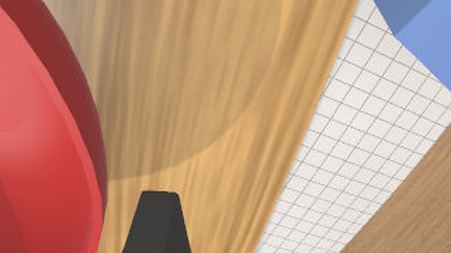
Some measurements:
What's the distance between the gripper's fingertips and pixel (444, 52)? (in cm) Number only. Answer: 5
